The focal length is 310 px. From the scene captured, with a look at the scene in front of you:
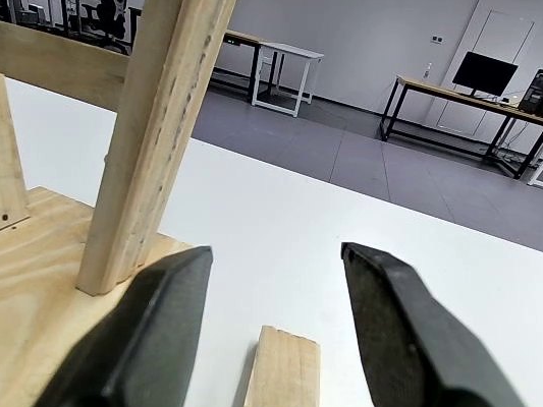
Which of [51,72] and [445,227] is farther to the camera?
[445,227]

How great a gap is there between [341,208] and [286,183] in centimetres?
7.0

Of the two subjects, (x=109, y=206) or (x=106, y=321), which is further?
(x=109, y=206)

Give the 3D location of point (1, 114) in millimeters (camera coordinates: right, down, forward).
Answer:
(-147, -49, 178)

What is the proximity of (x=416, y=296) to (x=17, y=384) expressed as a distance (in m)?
0.151

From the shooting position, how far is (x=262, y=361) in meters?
0.148

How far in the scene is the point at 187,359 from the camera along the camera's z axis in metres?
0.079

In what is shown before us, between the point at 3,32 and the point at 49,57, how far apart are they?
2.5 cm

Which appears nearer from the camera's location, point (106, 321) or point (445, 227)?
point (106, 321)

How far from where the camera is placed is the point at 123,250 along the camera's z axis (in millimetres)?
156

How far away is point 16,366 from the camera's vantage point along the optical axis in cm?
12.7

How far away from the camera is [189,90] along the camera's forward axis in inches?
5.45

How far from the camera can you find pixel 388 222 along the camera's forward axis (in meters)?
0.332

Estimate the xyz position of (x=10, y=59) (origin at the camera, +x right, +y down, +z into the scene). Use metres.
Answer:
(-0.120, -0.066, 0.150)

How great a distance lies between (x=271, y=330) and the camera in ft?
0.537

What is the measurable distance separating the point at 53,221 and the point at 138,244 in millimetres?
82

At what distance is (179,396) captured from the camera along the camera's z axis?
73mm

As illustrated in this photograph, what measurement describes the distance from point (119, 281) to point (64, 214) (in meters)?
0.081

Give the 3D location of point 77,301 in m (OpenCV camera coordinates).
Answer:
(-0.096, 0.049, 0.158)

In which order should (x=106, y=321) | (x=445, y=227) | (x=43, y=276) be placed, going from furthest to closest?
(x=445, y=227) > (x=43, y=276) > (x=106, y=321)

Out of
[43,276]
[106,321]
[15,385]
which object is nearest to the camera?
[106,321]

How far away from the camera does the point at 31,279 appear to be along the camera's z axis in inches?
6.50
